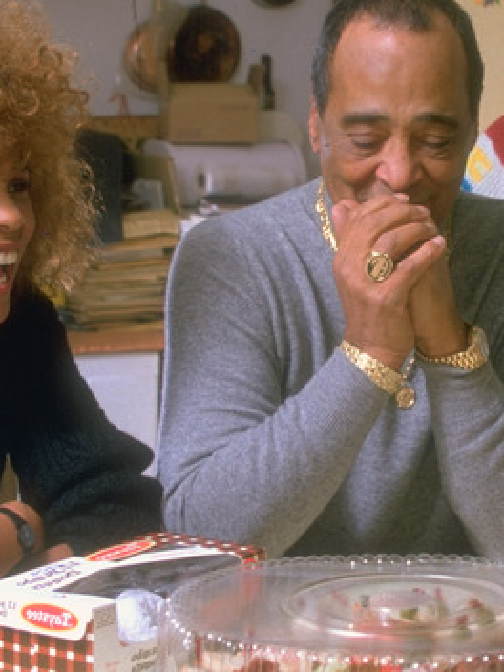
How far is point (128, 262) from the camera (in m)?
3.799
